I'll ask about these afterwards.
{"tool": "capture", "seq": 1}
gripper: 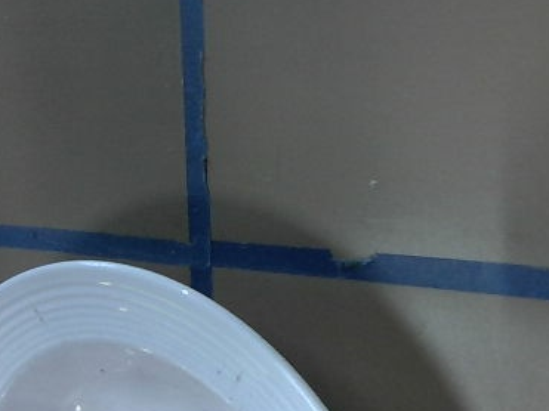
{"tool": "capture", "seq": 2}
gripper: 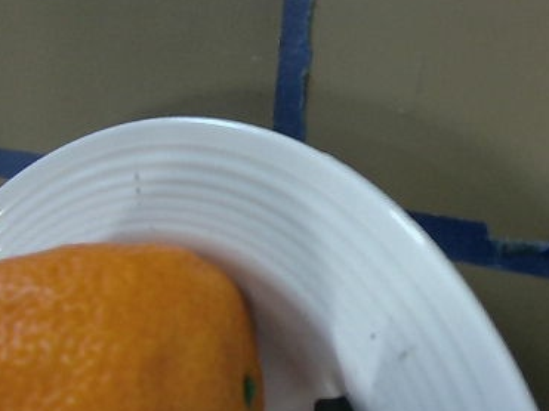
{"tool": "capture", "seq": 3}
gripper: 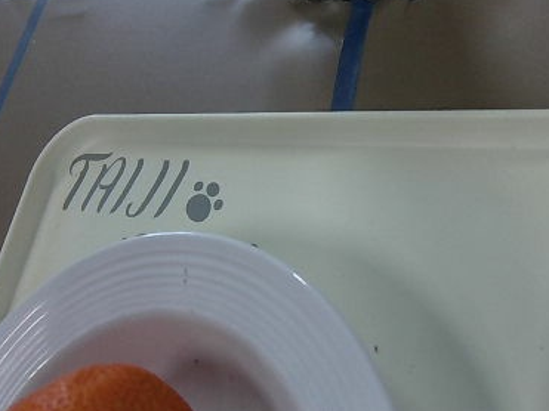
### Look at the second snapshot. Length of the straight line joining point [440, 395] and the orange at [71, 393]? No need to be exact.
About 74 mm apart.

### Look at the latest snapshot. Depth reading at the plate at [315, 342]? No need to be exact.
It's roughly 224 mm from the lens.

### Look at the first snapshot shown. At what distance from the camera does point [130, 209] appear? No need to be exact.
270 mm from the camera.

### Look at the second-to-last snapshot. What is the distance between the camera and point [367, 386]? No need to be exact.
Roughly 140 mm.

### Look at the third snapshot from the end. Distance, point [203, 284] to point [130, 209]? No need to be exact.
Just about 42 mm.

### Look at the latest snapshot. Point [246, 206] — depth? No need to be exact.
Maybe 295 mm.

